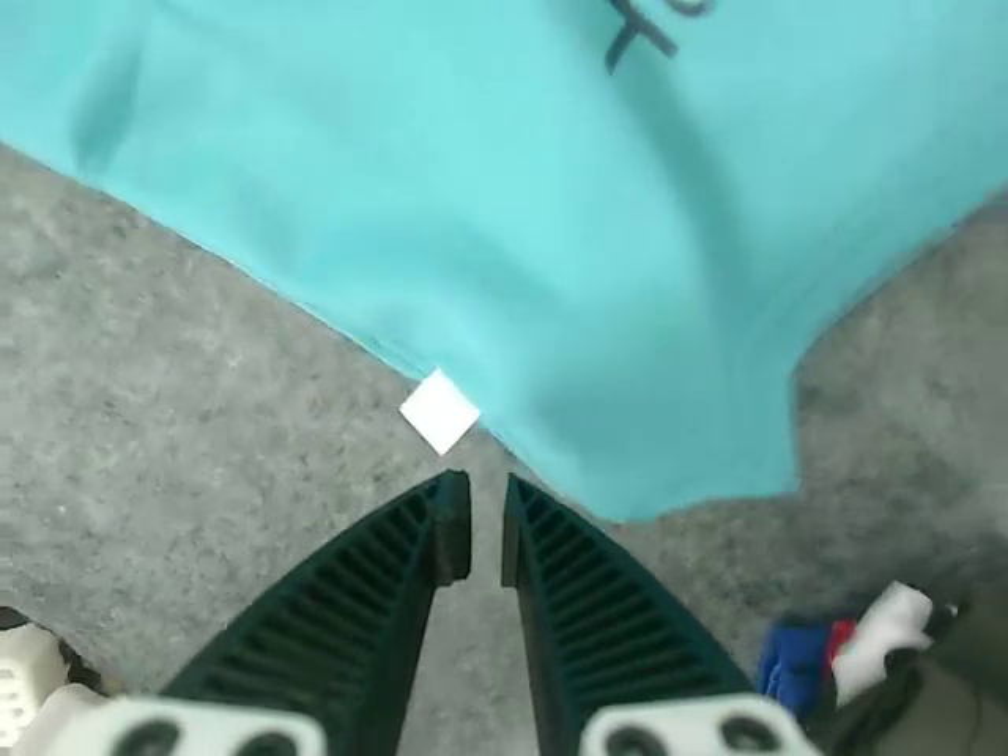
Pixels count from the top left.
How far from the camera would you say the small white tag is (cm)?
about 18.0 centimetres
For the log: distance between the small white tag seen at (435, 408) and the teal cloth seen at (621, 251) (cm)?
about 6.1 centimetres
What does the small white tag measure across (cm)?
about 1.7 centimetres
